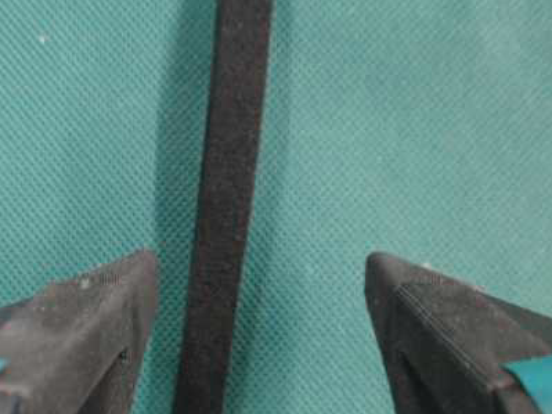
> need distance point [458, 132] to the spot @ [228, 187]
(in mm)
It comes to 54 mm.
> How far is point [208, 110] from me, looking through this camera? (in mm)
The depth is 172 mm.
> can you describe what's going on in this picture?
a close-up view shows a teal, fabric-like surface with a fine texture and a long dark strip running down it. two dark gripper fingers with bits of teal on them reach in from the lower corners, one on each side of the strip.
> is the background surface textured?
yes, it's covered in a fine, dimpled pattern.
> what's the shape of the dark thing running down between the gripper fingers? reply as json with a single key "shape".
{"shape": "long, narrow strip"}
